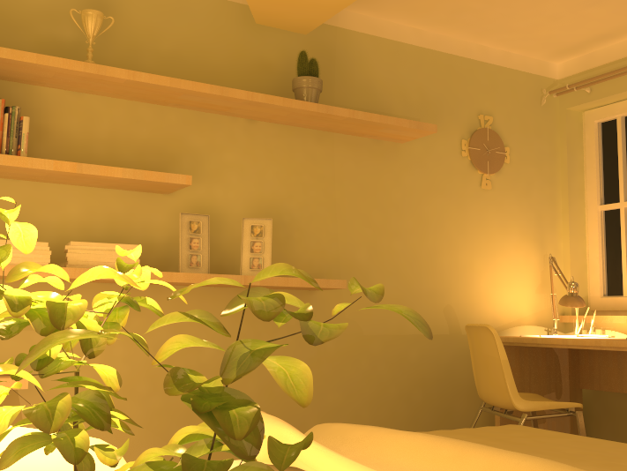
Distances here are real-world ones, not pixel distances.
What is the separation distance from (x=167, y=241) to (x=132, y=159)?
39cm

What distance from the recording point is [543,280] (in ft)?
15.0

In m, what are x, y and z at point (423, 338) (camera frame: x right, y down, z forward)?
(0.58, 0.54, 4.12)

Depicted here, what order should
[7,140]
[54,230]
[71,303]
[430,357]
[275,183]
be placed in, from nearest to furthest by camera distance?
[71,303] → [7,140] → [54,230] → [275,183] → [430,357]

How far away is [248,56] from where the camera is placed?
3749 mm

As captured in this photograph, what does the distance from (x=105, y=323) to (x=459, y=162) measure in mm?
3418

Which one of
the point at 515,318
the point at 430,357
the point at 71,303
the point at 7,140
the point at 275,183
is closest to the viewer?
the point at 71,303

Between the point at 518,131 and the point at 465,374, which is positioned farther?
the point at 518,131

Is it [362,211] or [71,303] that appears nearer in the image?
[71,303]

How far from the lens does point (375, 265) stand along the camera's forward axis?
4.00 meters

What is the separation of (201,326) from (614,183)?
8.55 ft

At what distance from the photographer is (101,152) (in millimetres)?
3373

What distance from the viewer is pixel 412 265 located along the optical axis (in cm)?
412

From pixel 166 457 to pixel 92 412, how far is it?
269 cm

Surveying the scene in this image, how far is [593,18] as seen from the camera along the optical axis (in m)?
4.06

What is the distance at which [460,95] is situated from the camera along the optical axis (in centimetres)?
439

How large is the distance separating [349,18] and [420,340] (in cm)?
172

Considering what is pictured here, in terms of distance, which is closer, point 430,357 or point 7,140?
point 7,140

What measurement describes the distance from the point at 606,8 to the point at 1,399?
3.67m

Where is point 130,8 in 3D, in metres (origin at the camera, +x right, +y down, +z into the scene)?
(-0.82, -1.01, 3.48)

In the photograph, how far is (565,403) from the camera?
3462mm

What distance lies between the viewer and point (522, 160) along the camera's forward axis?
4.58 metres

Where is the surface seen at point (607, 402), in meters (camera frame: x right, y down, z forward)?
(1.64, 0.93, 4.33)
